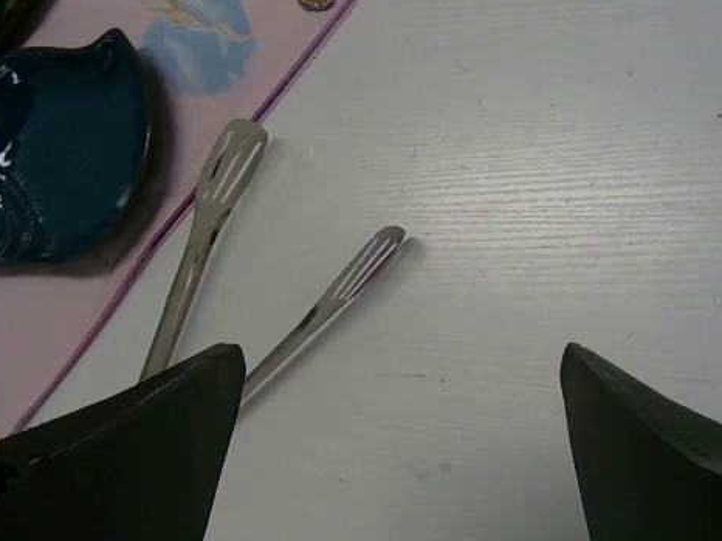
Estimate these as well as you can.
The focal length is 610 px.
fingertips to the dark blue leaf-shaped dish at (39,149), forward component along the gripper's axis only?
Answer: about 253 mm
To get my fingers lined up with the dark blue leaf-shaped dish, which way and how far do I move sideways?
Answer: left: 262 mm
